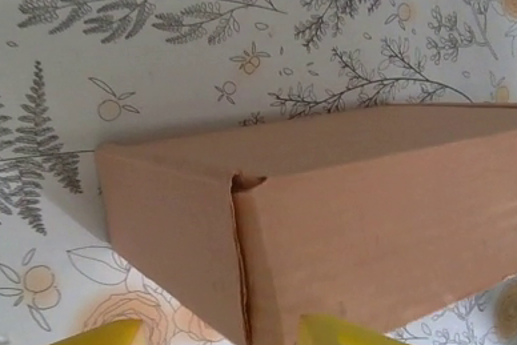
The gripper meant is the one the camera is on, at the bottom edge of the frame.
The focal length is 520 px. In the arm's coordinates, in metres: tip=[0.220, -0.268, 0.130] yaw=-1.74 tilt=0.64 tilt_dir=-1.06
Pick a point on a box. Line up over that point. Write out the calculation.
Box: pixel (373, 217)
Going straight down, the gripper lands at: (69, 230)
Error right in the picture: about 0.044 m
Error up in the picture: about 0.017 m
Picture right, in the arm's axes = (cos(yaw), sin(yaw)) = (cos(-1.74), sin(-1.74)) = (-0.168, -0.986)
Picture up, in the arm's axes = (-sin(yaw), cos(yaw)) = (0.986, -0.168)
Move = error right * picture right + error up * picture up = 0.044 * (-0.168, -0.986) + 0.017 * (0.986, -0.168) = (0.009, -0.046) m
Goal = tip + move = (0.220, -0.268) + (0.009, -0.046) = (0.229, -0.314) m
Length of the move = sqrt(0.009^2 + (-0.046)^2) = 0.047 m
Lined up to begin with (within 0.02 m)? 0.047 >= 0.02, so no
